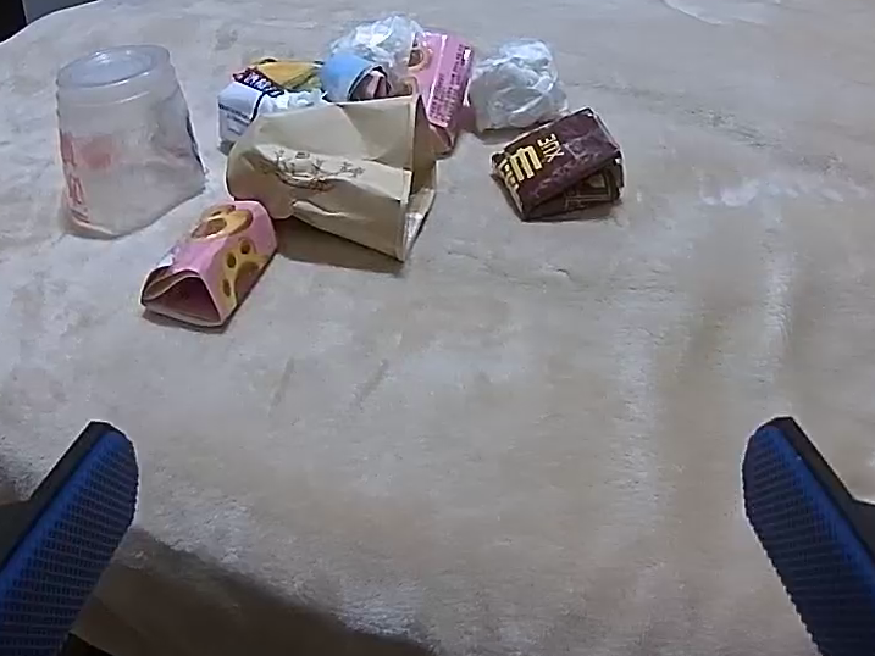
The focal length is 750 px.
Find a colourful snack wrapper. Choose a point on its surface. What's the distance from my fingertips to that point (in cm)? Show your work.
Where the fingertips would meet: at (438, 431), depth ≈ 12.9 cm
Colourful snack wrapper: at (200, 282), depth ≈ 29.9 cm
Ahead = object depth − fingertip depth = 29.9 − 12.9 = 17.0 cm
Right of the fingertips ≈ -9.6 cm
Down from the fingertips ≈ -1.3 cm
Straight-line distance = √(ahead² + right² + down²) = √(17.0² + (-9.6)² + (-1.3)²) = 19.6 cm
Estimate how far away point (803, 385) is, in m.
0.256
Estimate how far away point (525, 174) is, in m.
0.353
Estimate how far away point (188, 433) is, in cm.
25.6
